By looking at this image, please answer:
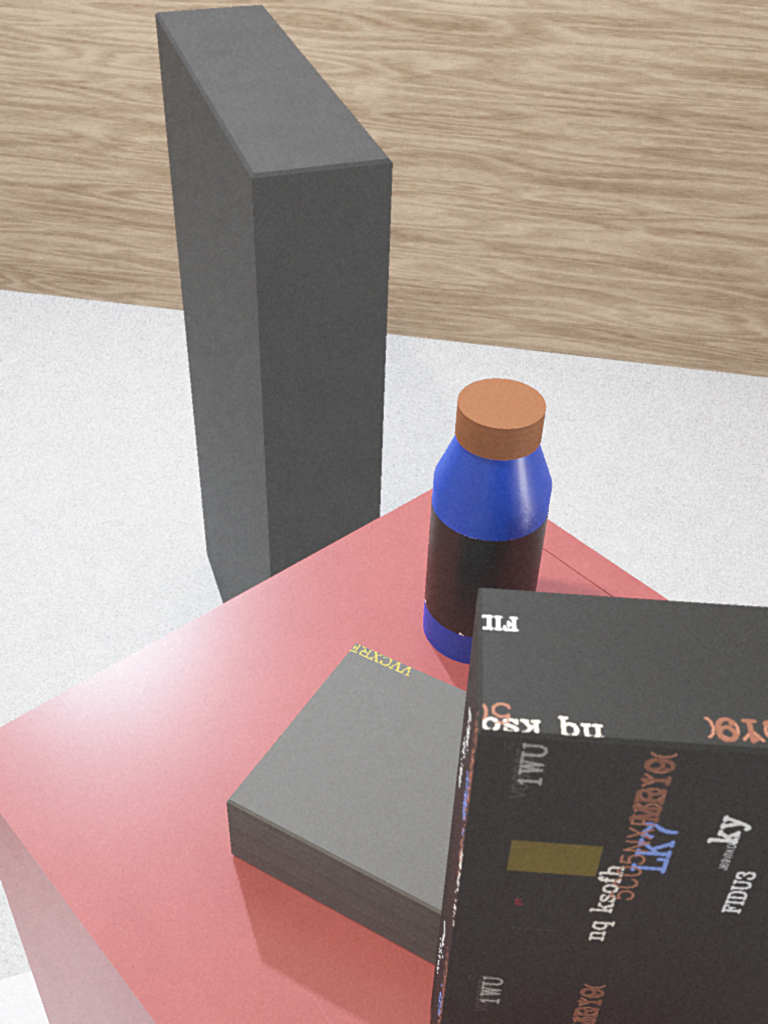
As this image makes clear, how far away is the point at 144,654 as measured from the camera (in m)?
0.436

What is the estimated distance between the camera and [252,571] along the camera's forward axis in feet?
5.714

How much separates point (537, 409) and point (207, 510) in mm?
1805

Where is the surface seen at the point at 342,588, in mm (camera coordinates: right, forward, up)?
(-17, 467, -31)

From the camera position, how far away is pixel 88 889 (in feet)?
1.177

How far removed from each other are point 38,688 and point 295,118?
1.153 metres

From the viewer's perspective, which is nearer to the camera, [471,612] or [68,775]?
[68,775]

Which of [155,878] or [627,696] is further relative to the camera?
[155,878]

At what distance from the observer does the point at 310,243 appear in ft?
4.213

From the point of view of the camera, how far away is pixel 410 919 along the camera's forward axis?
0.335 meters

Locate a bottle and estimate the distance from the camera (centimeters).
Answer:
(485, 508), 38.8 centimeters

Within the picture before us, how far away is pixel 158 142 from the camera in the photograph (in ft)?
8.989

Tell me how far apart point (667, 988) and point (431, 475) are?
2.281 metres

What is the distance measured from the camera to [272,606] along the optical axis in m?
0.458

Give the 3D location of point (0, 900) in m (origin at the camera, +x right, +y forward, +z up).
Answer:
(-0.573, 1.704, -0.581)

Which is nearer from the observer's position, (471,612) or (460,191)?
(471,612)

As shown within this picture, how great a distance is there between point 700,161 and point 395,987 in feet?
8.202

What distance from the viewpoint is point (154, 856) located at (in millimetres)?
369
